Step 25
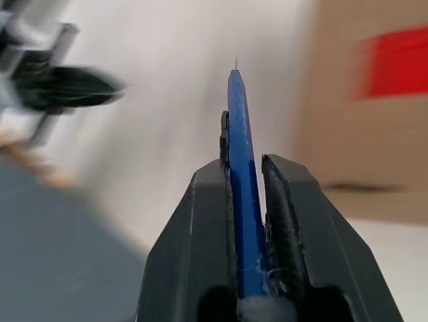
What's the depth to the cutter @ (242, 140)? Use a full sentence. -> The depth at the cutter @ (242, 140) is 9.5cm.
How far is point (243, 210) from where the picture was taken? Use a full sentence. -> Point (243, 210) has a depth from the camera of 7.4cm.
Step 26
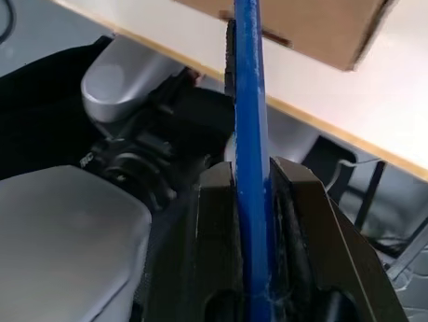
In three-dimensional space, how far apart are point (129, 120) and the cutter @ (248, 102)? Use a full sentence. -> A string stretched from point (129, 120) to the cutter @ (248, 102) would measure 36.5cm.
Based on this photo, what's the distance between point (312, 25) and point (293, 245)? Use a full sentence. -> Taking depth into account, point (312, 25) and point (293, 245) are 11.4cm apart.
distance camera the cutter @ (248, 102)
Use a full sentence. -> From the lens, the cutter @ (248, 102) is about 8.1cm away.
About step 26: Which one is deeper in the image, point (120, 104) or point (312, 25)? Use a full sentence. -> Between point (312, 25) and point (120, 104), the object deeper in the scene is point (120, 104).
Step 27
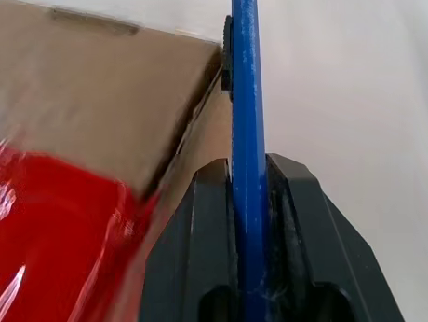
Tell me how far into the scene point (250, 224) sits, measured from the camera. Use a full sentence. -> Measured from the camera, point (250, 224) is 6.9cm away.
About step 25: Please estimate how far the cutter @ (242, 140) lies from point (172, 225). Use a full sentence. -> The distance separating the cutter @ (242, 140) and point (172, 225) is roughly 3.5cm.
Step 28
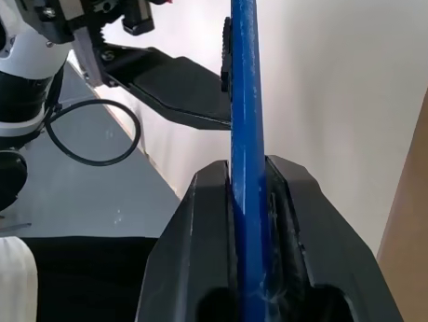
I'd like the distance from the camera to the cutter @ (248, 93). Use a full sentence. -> The cutter @ (248, 93) has a depth from the camera of 8.6cm.
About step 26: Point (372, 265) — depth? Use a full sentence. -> Seen from the camera, point (372, 265) lies at a depth of 6.2cm.
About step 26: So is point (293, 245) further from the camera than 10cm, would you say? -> no
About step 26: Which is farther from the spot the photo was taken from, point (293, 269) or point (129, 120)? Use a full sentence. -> Between point (293, 269) and point (129, 120), the one lying at greater depth is point (129, 120).
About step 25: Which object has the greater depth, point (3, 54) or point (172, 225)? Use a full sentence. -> Between point (3, 54) and point (172, 225), the greater distance from the camera belongs to point (3, 54).
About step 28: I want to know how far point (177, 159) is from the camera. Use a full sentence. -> Point (177, 159) appears at a camera distance of 34.0cm.
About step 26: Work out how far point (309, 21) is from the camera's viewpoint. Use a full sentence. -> Measured from the camera, point (309, 21) is 15.0cm away.
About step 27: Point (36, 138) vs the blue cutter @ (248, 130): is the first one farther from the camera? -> yes
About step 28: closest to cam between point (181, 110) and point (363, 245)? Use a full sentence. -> Between point (181, 110) and point (363, 245), the lens is nearest to point (363, 245).
